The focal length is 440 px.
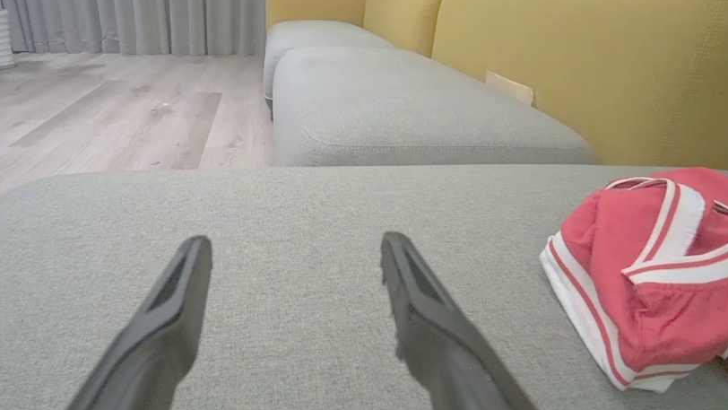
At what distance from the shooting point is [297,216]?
39.9cm

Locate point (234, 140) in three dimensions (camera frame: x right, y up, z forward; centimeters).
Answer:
(-52.1, 26.2, 171.2)

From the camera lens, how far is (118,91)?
2289mm

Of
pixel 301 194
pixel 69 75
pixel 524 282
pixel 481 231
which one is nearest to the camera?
pixel 524 282

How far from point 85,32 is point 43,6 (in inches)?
14.44

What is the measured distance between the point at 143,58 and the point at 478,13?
287.2 cm

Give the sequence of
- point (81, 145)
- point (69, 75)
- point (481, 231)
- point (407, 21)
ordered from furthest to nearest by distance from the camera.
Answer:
point (69, 75) > point (407, 21) > point (81, 145) > point (481, 231)

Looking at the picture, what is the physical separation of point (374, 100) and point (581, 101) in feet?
1.41

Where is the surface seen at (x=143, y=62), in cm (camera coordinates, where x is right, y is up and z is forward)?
(-168.1, 110.4, 314.3)

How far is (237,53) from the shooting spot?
3690 mm

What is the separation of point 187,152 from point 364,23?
5.796ft

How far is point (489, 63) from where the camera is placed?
52.94 inches

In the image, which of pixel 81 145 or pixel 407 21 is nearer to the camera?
pixel 81 145

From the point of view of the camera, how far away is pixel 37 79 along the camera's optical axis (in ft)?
7.96

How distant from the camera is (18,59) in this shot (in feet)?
9.67

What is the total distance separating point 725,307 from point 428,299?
255 mm

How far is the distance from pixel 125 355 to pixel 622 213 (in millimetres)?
333

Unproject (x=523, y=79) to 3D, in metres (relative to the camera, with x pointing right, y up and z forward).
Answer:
(0.395, 0.317, 1.173)

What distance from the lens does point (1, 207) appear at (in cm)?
39.1

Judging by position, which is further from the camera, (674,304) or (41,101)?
(41,101)

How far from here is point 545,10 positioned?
1.10 m

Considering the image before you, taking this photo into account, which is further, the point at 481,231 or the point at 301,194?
the point at 301,194

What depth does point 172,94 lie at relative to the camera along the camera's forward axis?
2.30 metres
